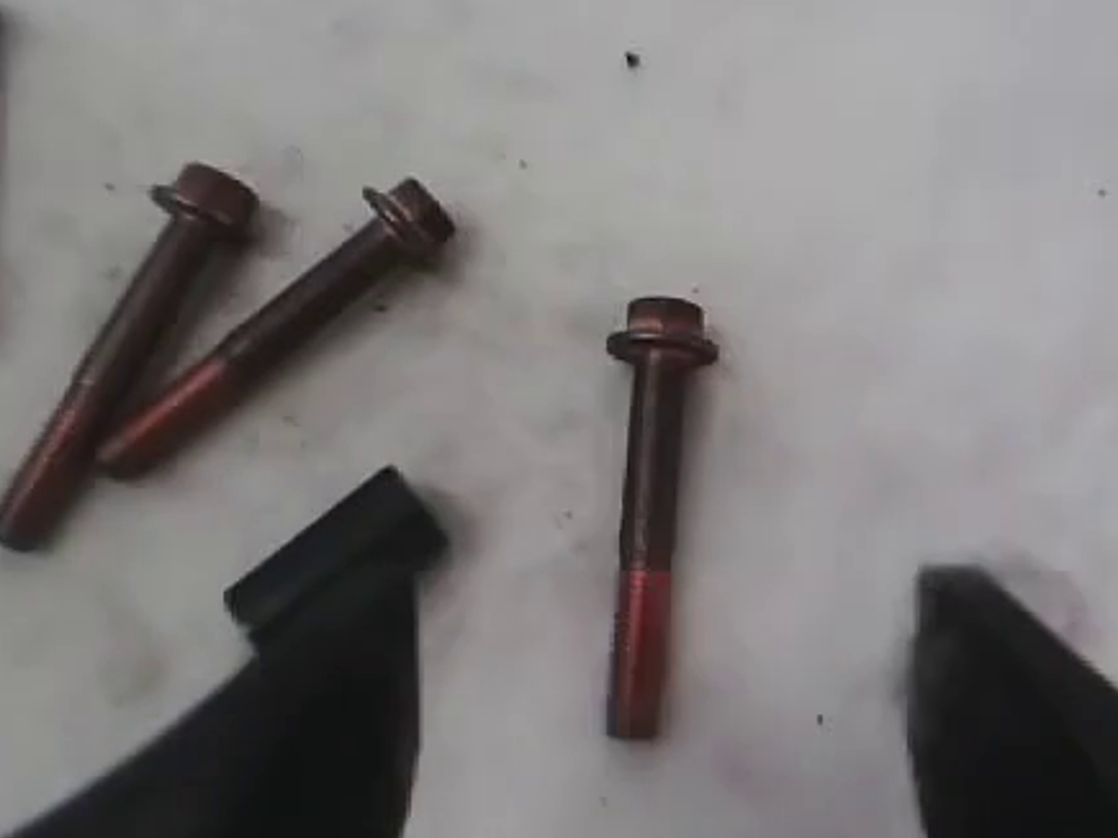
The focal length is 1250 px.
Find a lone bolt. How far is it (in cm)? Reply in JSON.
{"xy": [654, 517], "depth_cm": 21.6}
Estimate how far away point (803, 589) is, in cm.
22.0
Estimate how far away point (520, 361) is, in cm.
23.6
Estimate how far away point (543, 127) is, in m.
0.26
